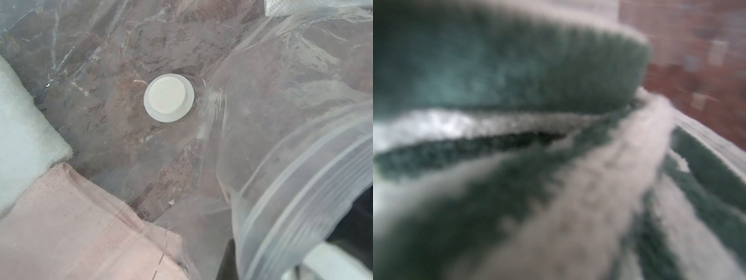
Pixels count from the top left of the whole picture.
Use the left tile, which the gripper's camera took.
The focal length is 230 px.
[INFO] the round valve cap near (x=168, y=97) camera range: 282mm
[INFO] the spot at (x=75, y=108)-the spot at (x=183, y=146) closer to camera: the spot at (x=183, y=146)
[INFO] depth order the spot at (x=7, y=174) vs the spot at (x=173, y=257) - farther: the spot at (x=7, y=174)
[INFO] the spot at (x=184, y=60) depth from viewpoint: 281mm
